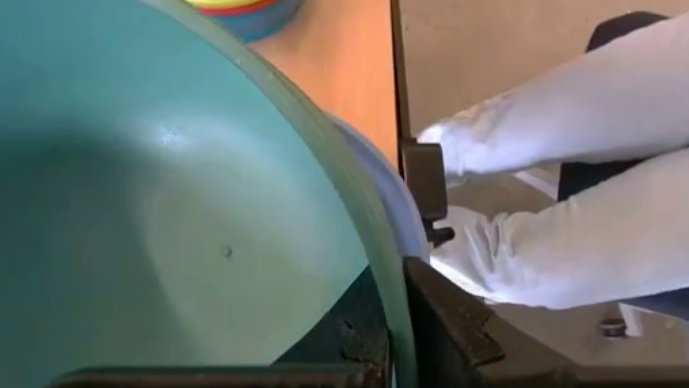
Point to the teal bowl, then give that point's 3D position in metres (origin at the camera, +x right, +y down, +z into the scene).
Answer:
(124, 208), at (-0.073, 0.005, 0.146)

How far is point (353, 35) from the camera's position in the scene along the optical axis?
267 millimetres

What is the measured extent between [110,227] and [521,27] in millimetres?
1221

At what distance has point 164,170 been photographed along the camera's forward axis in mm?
142

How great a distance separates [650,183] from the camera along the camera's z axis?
0.563m

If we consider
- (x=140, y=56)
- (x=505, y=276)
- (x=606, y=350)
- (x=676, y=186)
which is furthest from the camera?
(x=606, y=350)

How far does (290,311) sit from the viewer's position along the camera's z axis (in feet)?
0.441

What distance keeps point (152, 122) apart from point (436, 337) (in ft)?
0.346

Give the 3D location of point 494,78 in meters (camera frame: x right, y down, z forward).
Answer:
(0.385, -0.297, 1.115)

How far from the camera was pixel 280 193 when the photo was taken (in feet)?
0.429

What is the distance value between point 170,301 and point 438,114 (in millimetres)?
1012

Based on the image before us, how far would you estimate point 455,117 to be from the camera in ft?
2.249

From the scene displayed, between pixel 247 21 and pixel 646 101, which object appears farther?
pixel 646 101

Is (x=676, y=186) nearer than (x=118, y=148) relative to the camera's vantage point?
No

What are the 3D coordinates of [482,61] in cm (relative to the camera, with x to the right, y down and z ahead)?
(35.5, -34.0, 112.0)

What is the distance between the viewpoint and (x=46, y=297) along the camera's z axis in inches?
5.60

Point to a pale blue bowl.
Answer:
(385, 194)

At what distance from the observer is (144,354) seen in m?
0.144

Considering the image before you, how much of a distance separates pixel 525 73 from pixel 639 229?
0.684m
